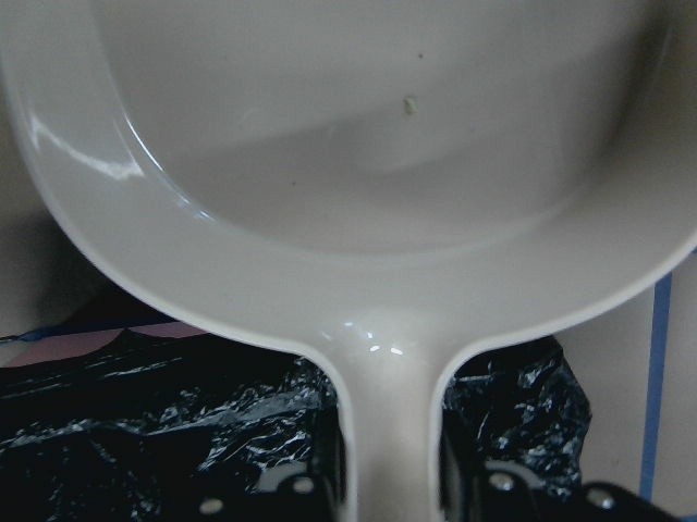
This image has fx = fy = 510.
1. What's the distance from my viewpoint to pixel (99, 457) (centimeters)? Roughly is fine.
25 centimeters
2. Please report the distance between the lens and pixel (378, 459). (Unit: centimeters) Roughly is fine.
14 centimeters
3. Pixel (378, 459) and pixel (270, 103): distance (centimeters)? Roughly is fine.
13 centimeters
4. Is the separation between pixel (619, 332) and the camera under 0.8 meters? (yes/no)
yes
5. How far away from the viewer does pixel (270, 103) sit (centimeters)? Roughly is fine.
19 centimeters
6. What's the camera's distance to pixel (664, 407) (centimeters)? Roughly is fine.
36 centimeters
